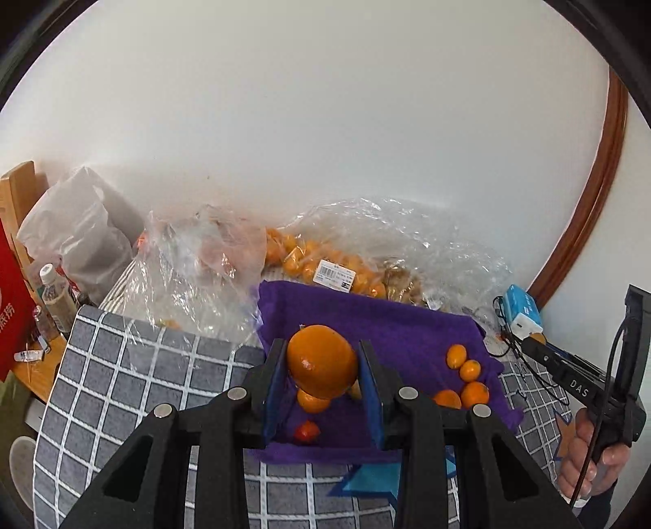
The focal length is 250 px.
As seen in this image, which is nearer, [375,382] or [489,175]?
[375,382]

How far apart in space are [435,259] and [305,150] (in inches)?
11.49

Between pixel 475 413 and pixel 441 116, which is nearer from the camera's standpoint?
pixel 475 413

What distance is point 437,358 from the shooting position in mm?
327

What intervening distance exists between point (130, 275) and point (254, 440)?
0.878ft

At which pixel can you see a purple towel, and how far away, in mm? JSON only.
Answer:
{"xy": [407, 325], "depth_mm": 354}

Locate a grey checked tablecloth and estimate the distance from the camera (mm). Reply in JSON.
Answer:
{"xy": [121, 386], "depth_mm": 177}

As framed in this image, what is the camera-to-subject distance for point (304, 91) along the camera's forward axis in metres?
0.300

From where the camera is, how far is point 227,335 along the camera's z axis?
10.37 inches

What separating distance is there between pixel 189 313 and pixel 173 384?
8.4 cm

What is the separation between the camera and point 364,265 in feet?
1.304

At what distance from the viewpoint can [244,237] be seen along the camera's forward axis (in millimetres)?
339

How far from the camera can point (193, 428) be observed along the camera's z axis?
62mm

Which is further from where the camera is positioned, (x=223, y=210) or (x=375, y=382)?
(x=223, y=210)

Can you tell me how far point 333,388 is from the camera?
0.101 metres

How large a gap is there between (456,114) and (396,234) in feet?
0.827

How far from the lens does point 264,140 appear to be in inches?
13.68

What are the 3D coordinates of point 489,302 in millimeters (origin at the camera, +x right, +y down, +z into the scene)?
(361, 44, 452)

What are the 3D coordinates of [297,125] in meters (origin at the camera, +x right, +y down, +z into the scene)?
(-0.039, -0.245, 0.336)
